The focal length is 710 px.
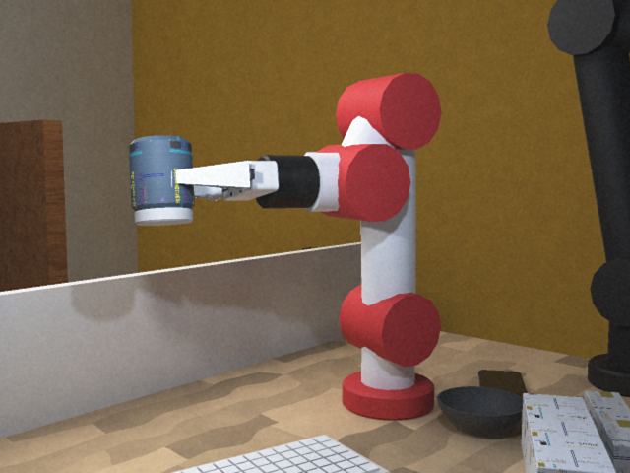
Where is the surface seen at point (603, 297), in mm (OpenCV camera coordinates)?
(444, 93, 1092)

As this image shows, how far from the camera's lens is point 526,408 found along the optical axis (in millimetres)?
828

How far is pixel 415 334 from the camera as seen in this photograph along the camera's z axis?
977 millimetres

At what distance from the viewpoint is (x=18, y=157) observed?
2.103 meters

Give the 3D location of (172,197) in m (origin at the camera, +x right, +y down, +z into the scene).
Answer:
(-0.162, -0.044, 0.805)

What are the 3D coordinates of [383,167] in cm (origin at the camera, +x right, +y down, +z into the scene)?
(8.8, -8.9, 90.9)

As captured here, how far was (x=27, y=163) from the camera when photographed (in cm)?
207.0

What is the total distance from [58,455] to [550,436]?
569 millimetres

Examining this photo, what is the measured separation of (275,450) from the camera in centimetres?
82.8

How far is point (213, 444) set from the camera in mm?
885

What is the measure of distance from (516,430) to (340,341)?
0.509m

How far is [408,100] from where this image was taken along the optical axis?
93.4cm

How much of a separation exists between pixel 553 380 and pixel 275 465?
562mm

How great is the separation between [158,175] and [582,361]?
851mm

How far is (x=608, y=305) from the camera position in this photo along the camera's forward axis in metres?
1.087

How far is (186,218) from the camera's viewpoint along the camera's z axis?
0.820 meters

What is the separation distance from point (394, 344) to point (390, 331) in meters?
0.020
